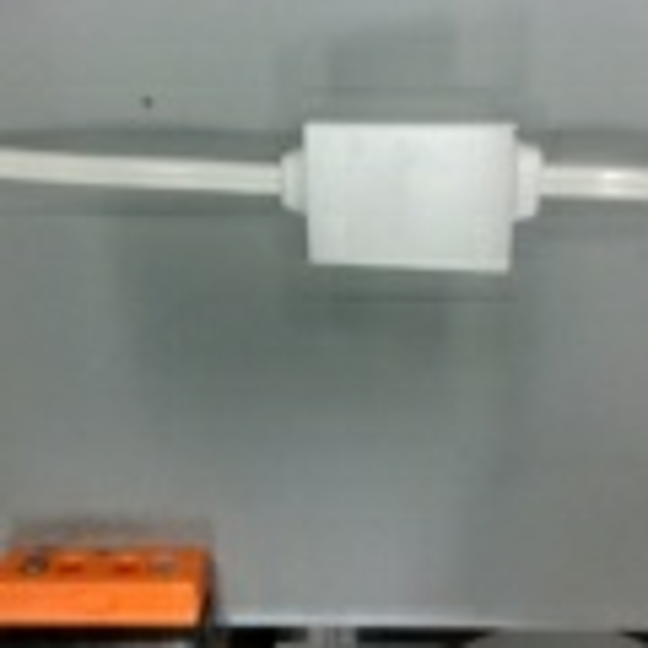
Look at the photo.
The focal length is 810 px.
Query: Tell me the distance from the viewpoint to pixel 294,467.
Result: 0.223m
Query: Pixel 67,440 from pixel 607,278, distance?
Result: 0.147m
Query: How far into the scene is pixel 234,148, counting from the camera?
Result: 0.195m
